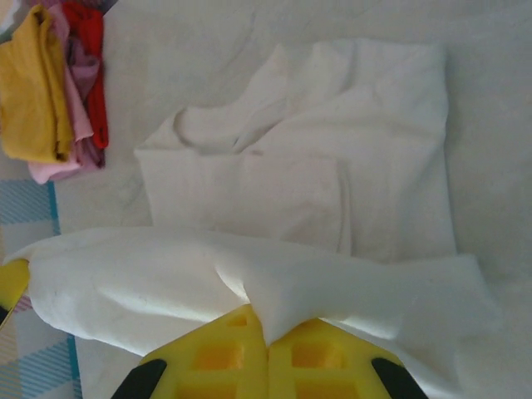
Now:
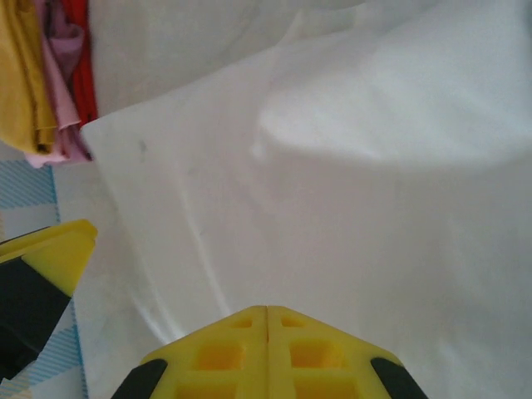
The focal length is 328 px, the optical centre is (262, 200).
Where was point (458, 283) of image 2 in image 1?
[388, 200]
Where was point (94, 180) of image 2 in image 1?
[101, 187]
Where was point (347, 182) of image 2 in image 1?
[316, 147]
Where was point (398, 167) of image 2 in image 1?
[347, 132]
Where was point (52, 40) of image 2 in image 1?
[73, 68]
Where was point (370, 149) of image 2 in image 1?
[328, 123]
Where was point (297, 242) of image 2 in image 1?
[283, 198]
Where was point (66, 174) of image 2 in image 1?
[70, 187]
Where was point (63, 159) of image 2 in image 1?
[77, 166]
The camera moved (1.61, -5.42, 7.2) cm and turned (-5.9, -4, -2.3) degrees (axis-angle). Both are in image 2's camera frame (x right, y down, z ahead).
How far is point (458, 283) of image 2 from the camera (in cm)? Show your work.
Same point in image 1: (388, 200)
Lens distortion: small
With the camera's turn undone = (388, 200) rotated by (5.9, 4, 2.3) degrees = (416, 171)
Disparity in y = 171 - 283 = -112 px
Pixels from centre = 171 - 200 = -29 px
Depth = (focal length * move down - pixels from centre * move ahead) / disparity = (328 * (-5.42) - (-29) * 7.2) / (-112) = (-1777.76 - (-208.8)) / (-112) = -1568.96 / (-112) = 14.0 cm
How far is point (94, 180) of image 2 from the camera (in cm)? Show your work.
Same point in image 1: (101, 187)
Lens distortion: small
With the camera's turn undone = (101, 187) rotated by (5.9, 4, 2.3) degrees = (128, 148)
Disparity in x = 128 - 94 = 34 px
Pixels from centre = 128 - 262 = -134 px
Depth = (focal length * move right - pixels from centre * move ahead) / disparity = (328 * 1.61 - (-134) * 7.2) / 34 = (528.08 - (-964.8)) / 34 = 1492.88 / 34 = 43.9 cm
